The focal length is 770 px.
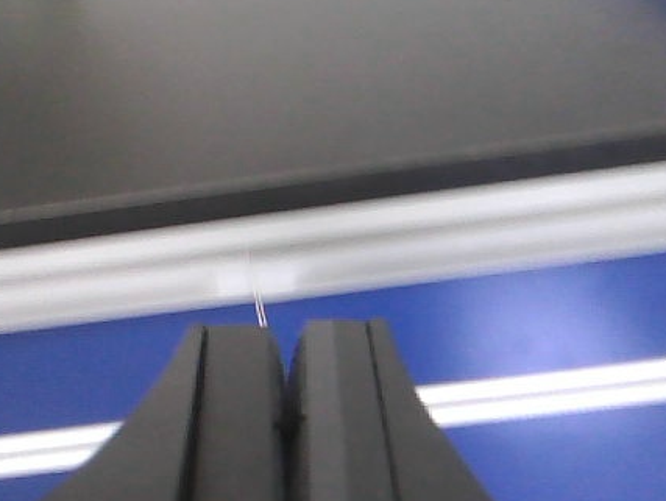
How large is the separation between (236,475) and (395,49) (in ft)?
1.32

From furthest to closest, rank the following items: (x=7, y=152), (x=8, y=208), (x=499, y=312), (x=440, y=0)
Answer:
1. (x=440, y=0)
2. (x=499, y=312)
3. (x=7, y=152)
4. (x=8, y=208)

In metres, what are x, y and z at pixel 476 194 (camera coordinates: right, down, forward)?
(0.071, -0.028, 0.382)

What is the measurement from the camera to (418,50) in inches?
17.96

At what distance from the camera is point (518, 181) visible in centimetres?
37.9

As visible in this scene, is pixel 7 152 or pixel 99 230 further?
pixel 7 152

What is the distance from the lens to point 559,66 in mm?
423

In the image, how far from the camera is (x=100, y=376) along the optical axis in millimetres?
483

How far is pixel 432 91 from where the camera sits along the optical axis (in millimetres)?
419

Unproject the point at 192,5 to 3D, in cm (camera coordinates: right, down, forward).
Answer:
(-10.3, -18.1, 55.1)

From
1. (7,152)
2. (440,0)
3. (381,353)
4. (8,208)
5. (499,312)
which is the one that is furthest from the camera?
(440,0)

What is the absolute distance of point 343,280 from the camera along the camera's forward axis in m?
0.44

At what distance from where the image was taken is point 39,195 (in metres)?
0.38

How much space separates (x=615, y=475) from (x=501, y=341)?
0.582 ft

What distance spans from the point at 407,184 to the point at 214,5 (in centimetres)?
25.7

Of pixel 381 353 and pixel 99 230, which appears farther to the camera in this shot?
pixel 99 230

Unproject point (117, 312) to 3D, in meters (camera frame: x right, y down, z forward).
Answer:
(-0.124, 0.036, 0.442)

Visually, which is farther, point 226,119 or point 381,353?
point 226,119

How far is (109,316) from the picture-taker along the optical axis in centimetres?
44.3

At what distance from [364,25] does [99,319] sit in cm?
24.8

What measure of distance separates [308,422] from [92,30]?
50.4 centimetres

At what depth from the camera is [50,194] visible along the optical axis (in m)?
0.38

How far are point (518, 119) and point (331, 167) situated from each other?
0.10 meters
